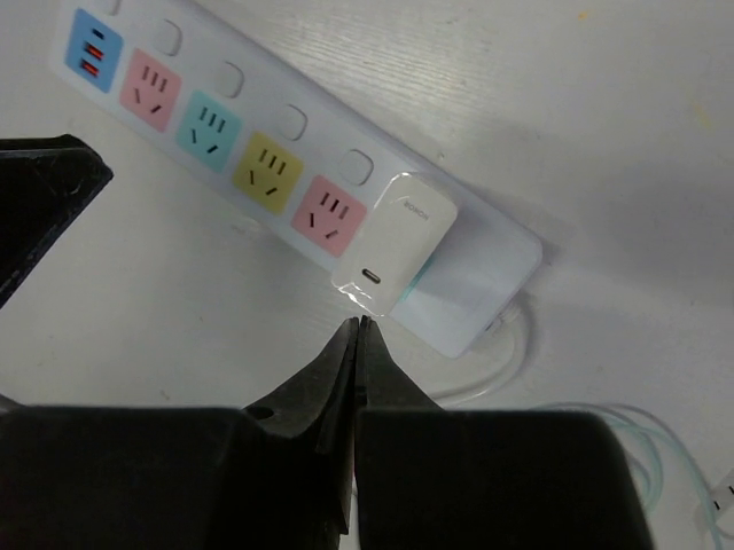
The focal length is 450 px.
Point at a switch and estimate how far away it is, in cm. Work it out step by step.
Pixel: (291, 119)
Endpoints: (284, 136), (298, 109)
Apparent size = sqrt((298 - 284)**2 + (136 - 109)**2) = 30 px
Real size ~ 1.6 cm
Depth = focal length * real size / apparent size = 450 * 1.6 / 30 = 24.0 cm
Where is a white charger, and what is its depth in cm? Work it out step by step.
Pixel: (414, 214)
Endpoints: (354, 301), (434, 186)
Apparent size = sqrt((434 - 354)**2 + (301 - 186)**2) = 140 px
Real size ~ 5.6 cm
Depth = focal length * real size / apparent size = 450 * 5.6 / 140 = 18.0 cm
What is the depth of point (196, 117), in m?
0.246
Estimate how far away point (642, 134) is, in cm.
21.3
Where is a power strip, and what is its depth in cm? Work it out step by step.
Pixel: (235, 115)
Endpoints: (244, 211), (327, 94)
Apparent size = sqrt((327 - 244)**2 + (211 - 94)**2) = 143 px
Real size ~ 7.9 cm
Depth = focal length * real size / apparent size = 450 * 7.9 / 143 = 24.9 cm
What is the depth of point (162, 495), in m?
0.030
